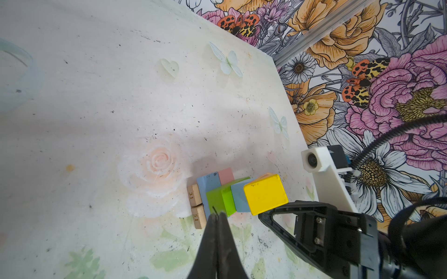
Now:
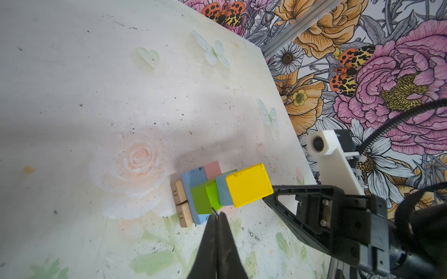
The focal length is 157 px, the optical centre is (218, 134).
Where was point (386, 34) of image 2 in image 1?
[402, 47]
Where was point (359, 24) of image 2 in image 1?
[373, 36]
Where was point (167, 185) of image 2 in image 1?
[184, 188]
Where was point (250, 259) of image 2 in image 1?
[258, 265]
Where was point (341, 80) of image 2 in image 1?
[354, 91]
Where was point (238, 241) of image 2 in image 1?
[247, 247]
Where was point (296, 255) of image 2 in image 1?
[304, 265]
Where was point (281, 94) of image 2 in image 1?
[292, 103]
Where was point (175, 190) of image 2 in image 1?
[191, 193]
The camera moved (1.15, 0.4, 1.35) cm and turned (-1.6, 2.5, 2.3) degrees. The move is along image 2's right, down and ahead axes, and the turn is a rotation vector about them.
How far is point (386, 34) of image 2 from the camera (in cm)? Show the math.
Match in image 1: (402, 47)
Lens distortion: small, but non-square pixels can throw off triangulation
Estimated depth: about 48.3 cm
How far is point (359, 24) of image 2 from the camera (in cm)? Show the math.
Match in image 1: (373, 36)
Lens distortion: small, but non-square pixels can throw off triangulation
Estimated depth: about 51.9 cm
